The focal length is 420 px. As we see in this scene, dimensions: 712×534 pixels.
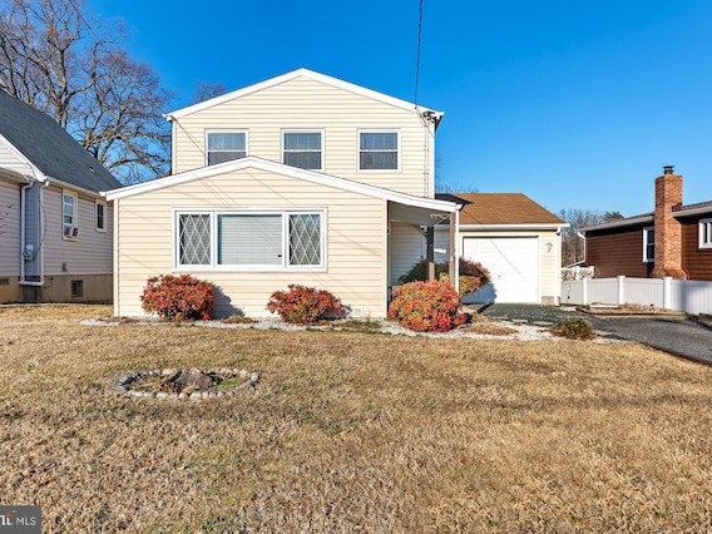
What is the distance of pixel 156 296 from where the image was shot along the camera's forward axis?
8532 mm

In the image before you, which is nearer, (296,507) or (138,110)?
(296,507)

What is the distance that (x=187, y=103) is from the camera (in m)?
31.6

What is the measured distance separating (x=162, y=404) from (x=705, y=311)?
12.8 metres

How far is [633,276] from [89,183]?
21369 mm

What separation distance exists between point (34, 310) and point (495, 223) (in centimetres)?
1333

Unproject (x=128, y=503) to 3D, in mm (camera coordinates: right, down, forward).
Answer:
(-1317, 1367, 2407)

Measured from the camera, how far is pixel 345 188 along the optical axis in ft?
30.0

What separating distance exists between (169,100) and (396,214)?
2550 centimetres

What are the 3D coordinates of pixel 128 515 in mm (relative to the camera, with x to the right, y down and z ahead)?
(-1257, 1374, 2297)

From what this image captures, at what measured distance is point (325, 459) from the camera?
295 centimetres

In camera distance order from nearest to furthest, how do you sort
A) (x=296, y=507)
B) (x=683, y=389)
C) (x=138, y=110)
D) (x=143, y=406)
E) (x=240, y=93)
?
(x=296, y=507) → (x=143, y=406) → (x=683, y=389) → (x=240, y=93) → (x=138, y=110)

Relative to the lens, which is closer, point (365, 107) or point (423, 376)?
point (423, 376)

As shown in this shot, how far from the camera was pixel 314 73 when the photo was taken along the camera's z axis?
12.0m

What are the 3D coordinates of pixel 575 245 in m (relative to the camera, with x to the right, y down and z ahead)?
(18.11, -1.82, 34.22)

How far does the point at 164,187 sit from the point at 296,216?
294cm

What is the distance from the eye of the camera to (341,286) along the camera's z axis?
927 cm

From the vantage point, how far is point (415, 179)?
12.1 meters

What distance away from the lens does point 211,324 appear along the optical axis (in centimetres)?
854

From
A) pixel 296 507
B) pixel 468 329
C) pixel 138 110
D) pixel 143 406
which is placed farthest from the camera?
pixel 138 110

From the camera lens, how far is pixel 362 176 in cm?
1208

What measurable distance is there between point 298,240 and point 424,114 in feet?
18.8

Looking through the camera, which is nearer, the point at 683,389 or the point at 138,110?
the point at 683,389
